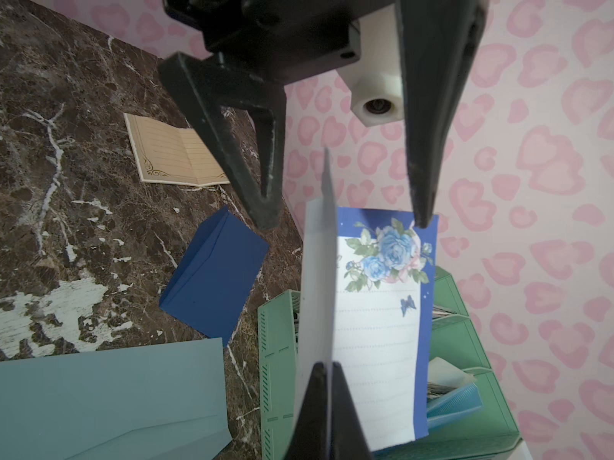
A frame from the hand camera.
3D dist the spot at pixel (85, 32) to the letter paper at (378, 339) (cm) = 69
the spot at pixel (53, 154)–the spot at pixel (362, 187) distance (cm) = 53
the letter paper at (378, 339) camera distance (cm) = 14
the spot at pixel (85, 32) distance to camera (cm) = 50
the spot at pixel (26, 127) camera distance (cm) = 36
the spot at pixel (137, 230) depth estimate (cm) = 40
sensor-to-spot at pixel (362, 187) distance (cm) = 60
